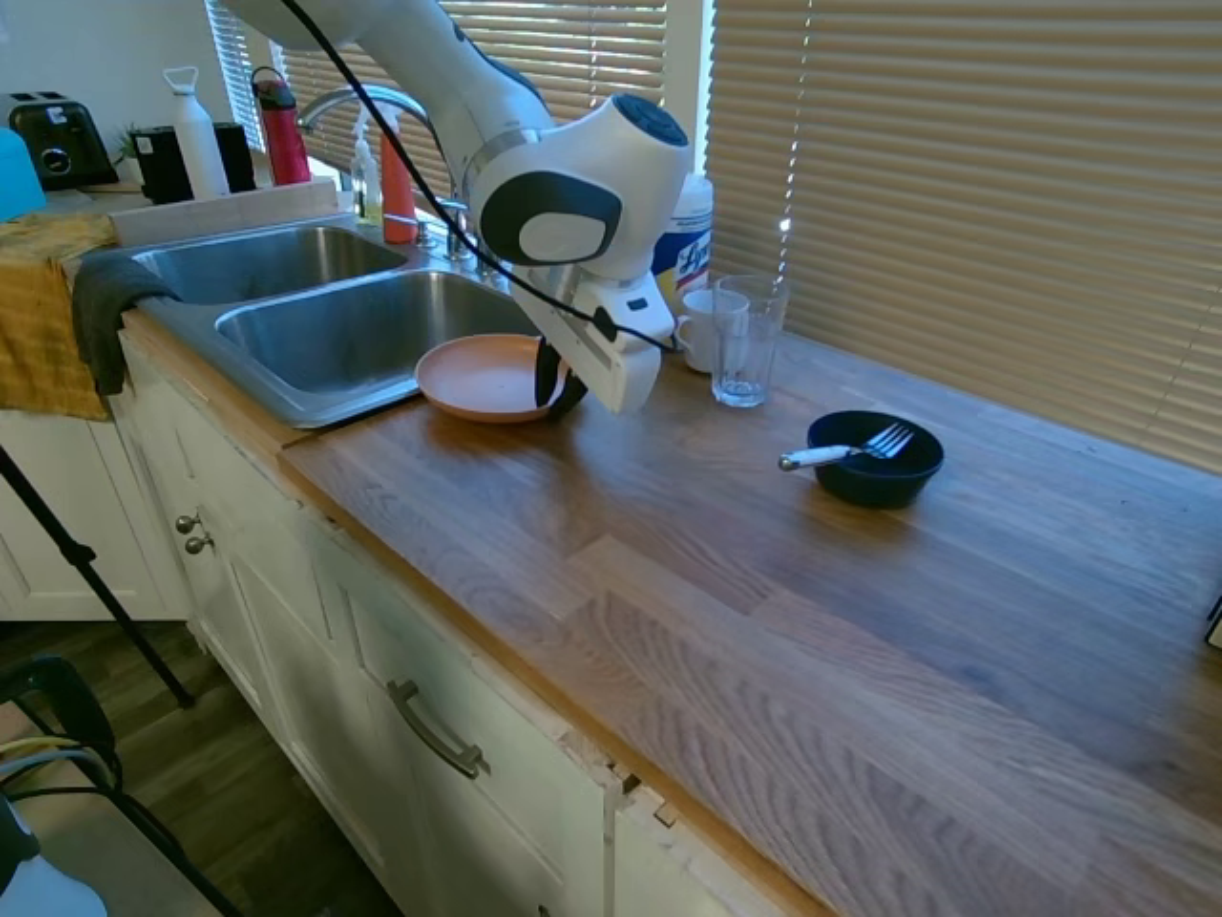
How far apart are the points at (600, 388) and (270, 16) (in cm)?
39.2
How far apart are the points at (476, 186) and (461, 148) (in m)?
0.047
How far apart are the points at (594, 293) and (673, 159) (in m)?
0.127
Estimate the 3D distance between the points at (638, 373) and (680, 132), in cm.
19.7
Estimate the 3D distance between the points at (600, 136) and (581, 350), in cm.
21.0
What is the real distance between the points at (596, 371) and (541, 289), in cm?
10.6
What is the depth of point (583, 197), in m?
0.544
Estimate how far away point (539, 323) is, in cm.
74.8
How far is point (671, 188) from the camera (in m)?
0.579
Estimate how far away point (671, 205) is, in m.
0.594
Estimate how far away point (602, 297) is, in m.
0.638
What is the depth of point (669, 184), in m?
0.576
